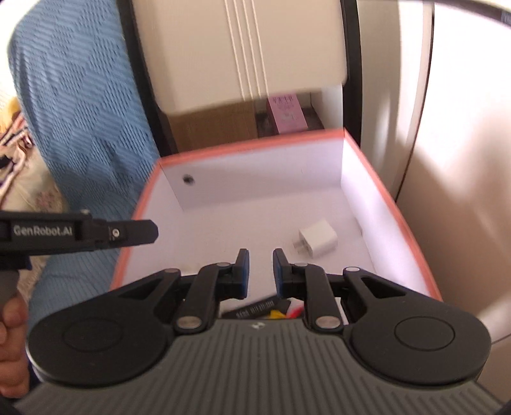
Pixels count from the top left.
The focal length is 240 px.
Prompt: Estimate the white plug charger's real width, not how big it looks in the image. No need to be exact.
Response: 59 millimetres

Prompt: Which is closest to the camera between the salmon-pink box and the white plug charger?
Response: the salmon-pink box

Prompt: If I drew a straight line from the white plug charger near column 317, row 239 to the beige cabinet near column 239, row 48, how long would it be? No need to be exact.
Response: 279 millimetres

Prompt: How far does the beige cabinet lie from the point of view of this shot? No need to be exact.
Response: 268 millimetres

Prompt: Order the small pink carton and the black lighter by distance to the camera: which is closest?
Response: the black lighter

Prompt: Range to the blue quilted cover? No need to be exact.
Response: 286 millimetres

